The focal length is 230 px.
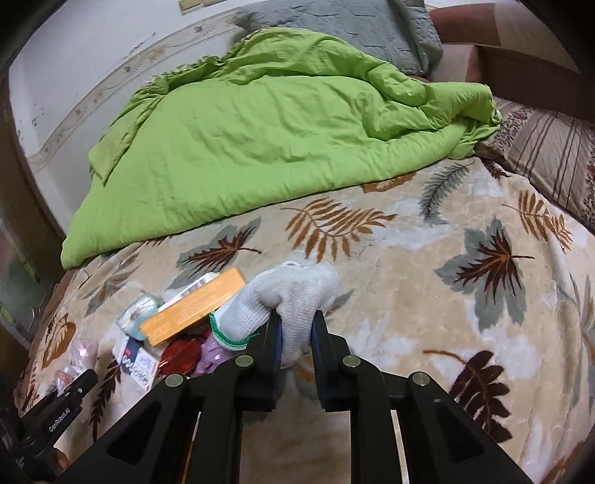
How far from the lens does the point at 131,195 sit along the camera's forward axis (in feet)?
1.317

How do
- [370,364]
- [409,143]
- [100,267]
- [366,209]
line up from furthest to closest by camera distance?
[100,267] → [409,143] → [366,209] → [370,364]

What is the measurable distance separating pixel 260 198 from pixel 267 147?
120mm

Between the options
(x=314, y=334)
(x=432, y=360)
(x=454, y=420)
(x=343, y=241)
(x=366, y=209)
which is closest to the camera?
(x=454, y=420)

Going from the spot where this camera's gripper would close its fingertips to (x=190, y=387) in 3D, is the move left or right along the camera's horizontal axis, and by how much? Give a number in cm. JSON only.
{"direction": "left", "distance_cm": 3.7}

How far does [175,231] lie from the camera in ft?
1.352

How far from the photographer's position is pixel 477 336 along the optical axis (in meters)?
0.139

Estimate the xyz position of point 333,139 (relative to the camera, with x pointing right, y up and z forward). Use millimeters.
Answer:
(84, 246, 426)

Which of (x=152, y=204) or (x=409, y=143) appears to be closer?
(x=409, y=143)

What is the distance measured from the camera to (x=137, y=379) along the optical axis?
6.10 inches

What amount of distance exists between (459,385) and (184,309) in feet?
0.744

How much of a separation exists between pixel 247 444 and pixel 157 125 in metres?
0.619

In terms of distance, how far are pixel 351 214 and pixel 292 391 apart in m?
0.238

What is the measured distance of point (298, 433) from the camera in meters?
0.132

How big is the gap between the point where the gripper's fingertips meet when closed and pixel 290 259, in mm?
151

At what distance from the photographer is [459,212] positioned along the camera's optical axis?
0.261m

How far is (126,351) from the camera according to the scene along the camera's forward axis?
179 millimetres

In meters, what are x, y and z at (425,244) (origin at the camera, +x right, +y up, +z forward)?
(0.156, 0.015, 0.238)

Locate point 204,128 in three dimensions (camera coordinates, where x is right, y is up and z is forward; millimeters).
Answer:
(-197, 284, 419)

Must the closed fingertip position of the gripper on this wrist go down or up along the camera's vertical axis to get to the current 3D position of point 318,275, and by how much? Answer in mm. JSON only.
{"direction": "up", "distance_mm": 27}

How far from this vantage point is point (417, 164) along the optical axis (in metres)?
0.366

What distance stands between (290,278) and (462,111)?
0.534 metres

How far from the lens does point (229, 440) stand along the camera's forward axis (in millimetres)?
41

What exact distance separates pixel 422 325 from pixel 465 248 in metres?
0.125

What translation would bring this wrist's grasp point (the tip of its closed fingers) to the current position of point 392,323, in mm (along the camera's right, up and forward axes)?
(83, -20, 47)

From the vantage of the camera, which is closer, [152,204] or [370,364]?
[370,364]

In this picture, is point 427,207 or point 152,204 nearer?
point 427,207
